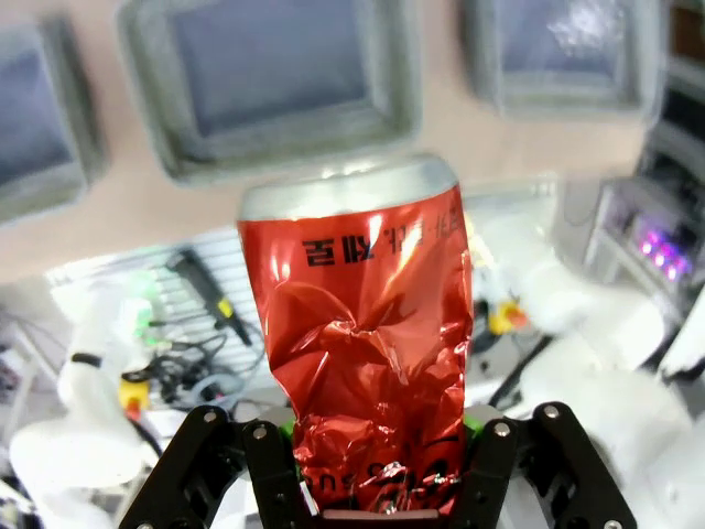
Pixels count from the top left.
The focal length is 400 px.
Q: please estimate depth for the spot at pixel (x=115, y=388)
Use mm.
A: 578
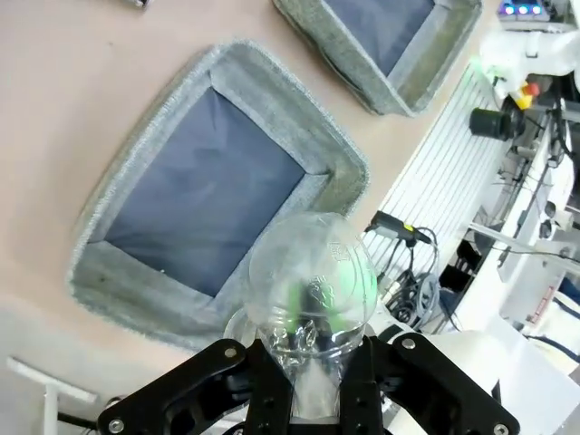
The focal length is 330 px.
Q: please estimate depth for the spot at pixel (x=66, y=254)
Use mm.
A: 303
